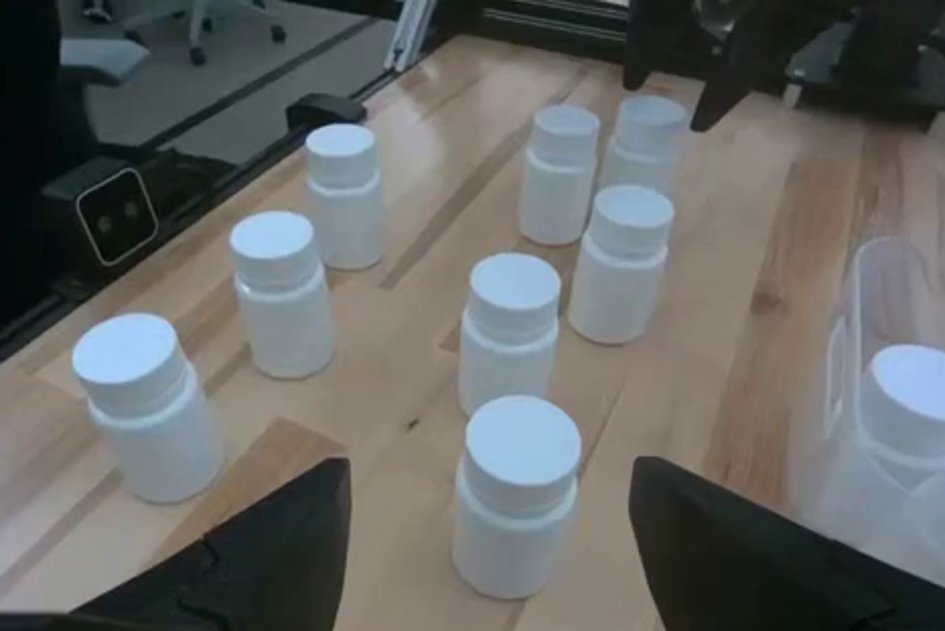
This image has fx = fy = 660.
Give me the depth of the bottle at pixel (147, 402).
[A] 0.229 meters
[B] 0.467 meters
A

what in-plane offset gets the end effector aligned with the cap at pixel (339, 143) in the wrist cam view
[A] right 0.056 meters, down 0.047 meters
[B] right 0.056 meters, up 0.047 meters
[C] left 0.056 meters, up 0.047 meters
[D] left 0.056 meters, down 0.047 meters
C

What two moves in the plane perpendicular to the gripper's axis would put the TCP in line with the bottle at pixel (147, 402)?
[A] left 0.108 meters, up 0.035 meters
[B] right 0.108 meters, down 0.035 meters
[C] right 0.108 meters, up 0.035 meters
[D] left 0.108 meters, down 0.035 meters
D

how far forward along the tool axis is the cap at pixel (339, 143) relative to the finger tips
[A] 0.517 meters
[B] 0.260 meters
B

